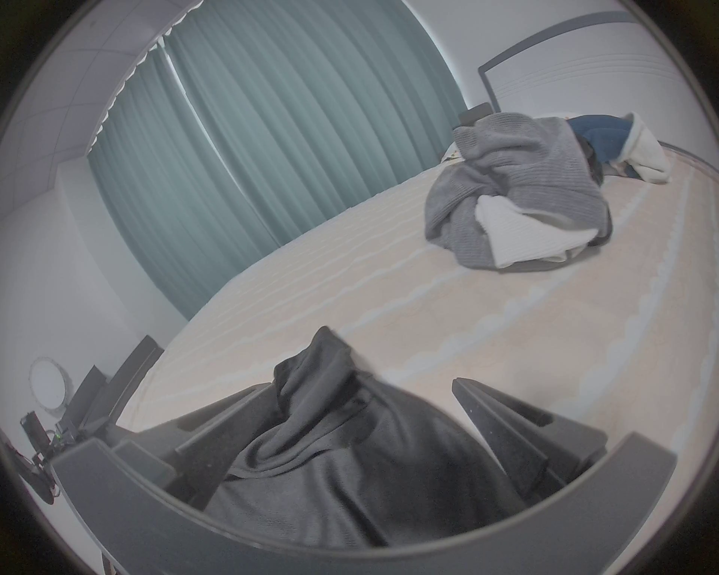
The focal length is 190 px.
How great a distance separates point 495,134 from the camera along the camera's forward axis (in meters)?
0.145

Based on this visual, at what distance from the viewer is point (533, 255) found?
12.6cm

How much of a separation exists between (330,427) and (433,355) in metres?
0.089

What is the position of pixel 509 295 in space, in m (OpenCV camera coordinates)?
(0.123, 0.007, 0.134)

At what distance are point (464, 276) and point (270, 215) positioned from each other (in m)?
1.478

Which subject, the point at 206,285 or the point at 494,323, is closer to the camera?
the point at 494,323

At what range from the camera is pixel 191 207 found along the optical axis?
48.08 inches

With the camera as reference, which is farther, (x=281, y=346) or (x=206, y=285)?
(x=206, y=285)

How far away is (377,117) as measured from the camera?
1.009 m

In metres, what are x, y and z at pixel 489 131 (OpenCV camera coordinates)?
(0.145, -0.174, 0.153)

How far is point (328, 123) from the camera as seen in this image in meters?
1.018

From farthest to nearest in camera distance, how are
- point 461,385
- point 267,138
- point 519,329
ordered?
point 267,138 > point 519,329 > point 461,385

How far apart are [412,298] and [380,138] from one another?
134.4cm

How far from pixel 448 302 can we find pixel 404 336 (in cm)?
5.0

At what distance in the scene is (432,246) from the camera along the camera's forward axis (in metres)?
0.254

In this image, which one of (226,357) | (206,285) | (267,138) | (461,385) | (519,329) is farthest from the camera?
(206,285)

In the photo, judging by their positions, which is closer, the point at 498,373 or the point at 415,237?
the point at 498,373

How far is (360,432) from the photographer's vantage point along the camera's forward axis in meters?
0.102

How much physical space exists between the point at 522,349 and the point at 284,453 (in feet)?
0.588

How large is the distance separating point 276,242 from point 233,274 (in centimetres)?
55.9

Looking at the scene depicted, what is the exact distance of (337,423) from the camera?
11.5 centimetres

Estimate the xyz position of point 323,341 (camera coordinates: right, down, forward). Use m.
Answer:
(-0.034, 0.052, 0.180)

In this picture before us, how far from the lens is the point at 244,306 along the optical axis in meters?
0.469
